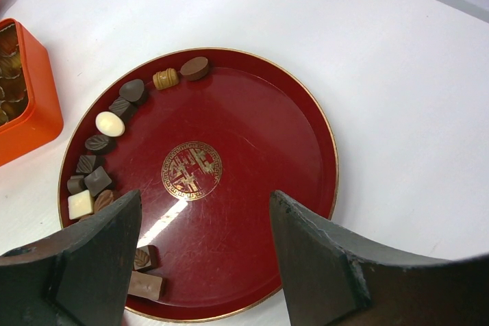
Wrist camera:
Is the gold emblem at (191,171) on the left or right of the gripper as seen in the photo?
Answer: Left.
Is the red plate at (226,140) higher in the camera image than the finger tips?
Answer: Yes.
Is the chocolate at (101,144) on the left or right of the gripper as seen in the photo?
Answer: Left.
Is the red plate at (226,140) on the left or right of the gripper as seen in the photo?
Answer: Right.
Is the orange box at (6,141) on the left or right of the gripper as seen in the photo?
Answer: Left.
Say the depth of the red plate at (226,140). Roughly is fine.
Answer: About 335mm.
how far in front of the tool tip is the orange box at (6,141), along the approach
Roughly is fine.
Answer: About 166mm.
